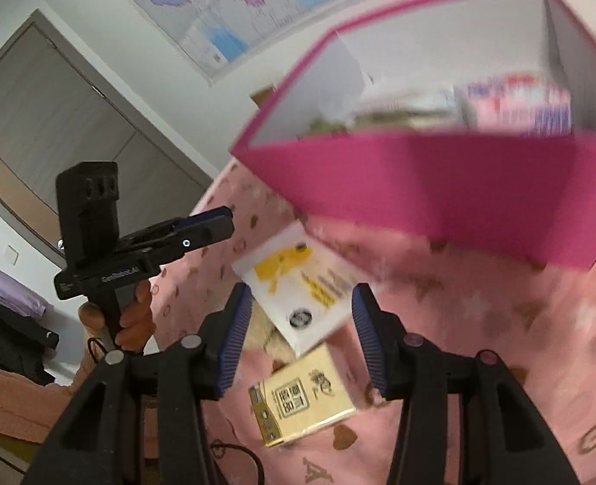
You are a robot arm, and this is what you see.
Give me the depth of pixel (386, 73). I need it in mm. 302
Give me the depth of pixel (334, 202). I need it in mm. 210
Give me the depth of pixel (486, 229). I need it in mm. 126
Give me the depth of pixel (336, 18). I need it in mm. 283
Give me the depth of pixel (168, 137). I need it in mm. 1203
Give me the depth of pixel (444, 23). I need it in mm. 181
